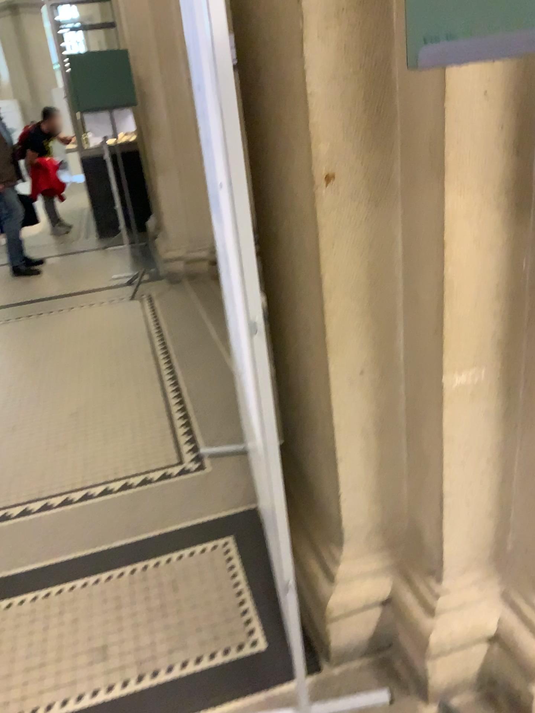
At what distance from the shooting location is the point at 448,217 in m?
1.08

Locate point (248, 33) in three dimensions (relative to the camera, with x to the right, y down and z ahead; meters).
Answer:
(-0.05, -0.76, 1.41)

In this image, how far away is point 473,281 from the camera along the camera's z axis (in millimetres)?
1148

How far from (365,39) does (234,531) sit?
5.28 feet

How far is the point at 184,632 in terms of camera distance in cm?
175

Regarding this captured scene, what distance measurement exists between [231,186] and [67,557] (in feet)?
5.40

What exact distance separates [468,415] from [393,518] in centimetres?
43

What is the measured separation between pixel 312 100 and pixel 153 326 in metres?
3.18

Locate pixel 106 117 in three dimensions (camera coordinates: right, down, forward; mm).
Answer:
(-1225, -1789, 4477)

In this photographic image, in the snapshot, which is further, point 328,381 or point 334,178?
point 328,381

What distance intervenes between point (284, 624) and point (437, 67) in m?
1.37

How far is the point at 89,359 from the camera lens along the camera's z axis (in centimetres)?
376

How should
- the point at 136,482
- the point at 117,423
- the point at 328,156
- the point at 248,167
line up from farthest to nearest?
the point at 117,423
the point at 136,482
the point at 248,167
the point at 328,156

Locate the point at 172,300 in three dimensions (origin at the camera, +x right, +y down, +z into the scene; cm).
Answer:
(-75, -42, 466)

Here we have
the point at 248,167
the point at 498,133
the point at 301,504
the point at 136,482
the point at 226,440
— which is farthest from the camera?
the point at 226,440

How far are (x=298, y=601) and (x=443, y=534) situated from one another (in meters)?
0.47

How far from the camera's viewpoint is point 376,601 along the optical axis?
61.5 inches

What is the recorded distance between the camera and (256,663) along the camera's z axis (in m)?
1.63

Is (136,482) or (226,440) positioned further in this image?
(226,440)

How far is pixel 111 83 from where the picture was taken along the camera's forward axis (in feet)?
14.4

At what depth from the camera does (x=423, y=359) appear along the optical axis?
49.6 inches

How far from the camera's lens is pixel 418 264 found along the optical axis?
120 centimetres

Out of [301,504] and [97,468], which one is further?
[97,468]
